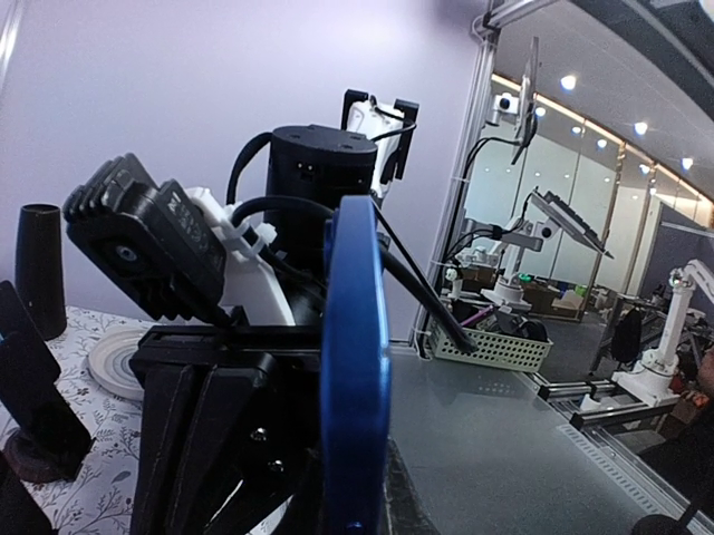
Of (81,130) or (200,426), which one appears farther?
(81,130)

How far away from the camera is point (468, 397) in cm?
65.3

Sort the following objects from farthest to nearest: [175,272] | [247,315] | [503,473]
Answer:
1. [503,473]
2. [247,315]
3. [175,272]

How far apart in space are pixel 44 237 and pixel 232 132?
38.3 cm

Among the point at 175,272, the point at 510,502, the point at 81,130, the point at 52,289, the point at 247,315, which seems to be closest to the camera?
the point at 175,272

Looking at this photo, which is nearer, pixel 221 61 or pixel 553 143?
pixel 221 61

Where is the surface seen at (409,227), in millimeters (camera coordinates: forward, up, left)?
(773, 70, -116)

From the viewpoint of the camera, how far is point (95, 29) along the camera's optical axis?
53.8 centimetres

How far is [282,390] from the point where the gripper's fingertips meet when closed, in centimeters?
5.1

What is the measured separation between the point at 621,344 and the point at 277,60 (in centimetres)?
308.3

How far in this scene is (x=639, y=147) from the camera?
149.82 inches

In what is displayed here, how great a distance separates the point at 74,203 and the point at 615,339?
3307 millimetres

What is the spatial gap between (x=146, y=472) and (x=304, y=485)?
0.072m

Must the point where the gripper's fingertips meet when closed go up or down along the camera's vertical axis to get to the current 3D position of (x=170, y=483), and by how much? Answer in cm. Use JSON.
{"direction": "down", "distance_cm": 2.2}

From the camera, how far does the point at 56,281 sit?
1.587 feet

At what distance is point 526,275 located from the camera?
4163mm

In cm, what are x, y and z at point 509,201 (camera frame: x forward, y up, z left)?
(379.9, 65.1, -166.2)

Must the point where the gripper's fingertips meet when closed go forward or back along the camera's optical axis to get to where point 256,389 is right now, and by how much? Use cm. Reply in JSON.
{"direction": "forward", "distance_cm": 2.7}

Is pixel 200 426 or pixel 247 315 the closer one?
pixel 200 426

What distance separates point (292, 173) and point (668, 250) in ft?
12.513

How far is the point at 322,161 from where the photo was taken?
17.2 centimetres

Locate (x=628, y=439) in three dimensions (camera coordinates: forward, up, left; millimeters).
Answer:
(546, -343, -531)

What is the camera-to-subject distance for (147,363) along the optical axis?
138 mm

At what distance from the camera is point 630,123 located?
335.3cm

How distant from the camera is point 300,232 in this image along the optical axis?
186mm

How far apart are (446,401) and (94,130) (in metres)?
0.836

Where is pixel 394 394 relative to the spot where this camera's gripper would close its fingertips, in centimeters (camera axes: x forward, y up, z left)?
(52.3, -17.2, -6.9)
